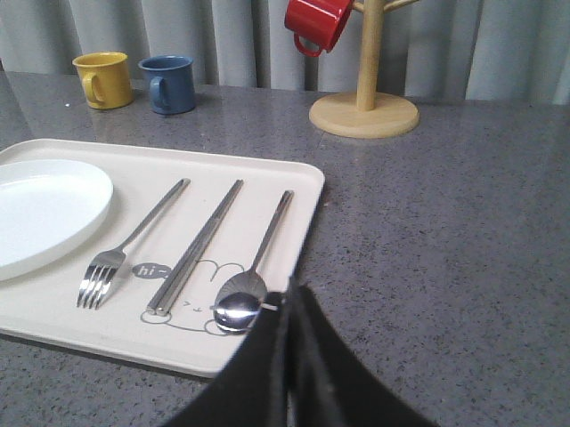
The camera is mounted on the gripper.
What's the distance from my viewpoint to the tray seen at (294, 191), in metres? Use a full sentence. In this image, the depth of the tray seen at (294, 191) is roughly 0.442 metres.
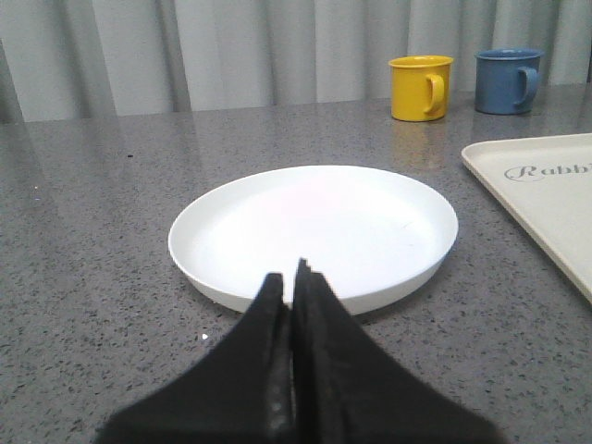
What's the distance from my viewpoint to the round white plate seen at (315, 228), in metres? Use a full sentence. In this image, the depth of the round white plate seen at (315, 228) is roughly 0.327 metres.
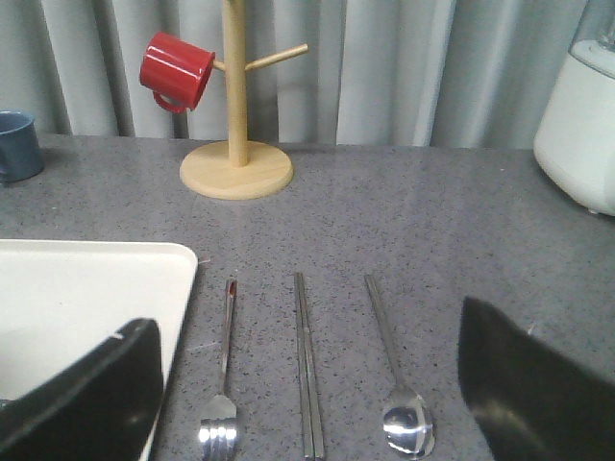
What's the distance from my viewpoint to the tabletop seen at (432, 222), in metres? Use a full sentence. In this image, the depth of the tabletop seen at (432, 222) is roughly 0.559 metres.
